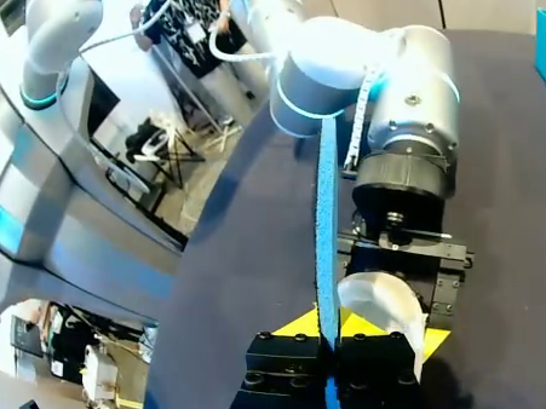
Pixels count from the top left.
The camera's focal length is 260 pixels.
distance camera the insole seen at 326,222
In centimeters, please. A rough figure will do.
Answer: 9 cm
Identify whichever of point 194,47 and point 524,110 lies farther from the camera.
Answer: Point 194,47
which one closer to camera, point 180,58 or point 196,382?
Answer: Point 196,382
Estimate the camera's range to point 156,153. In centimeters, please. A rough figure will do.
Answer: 200 cm
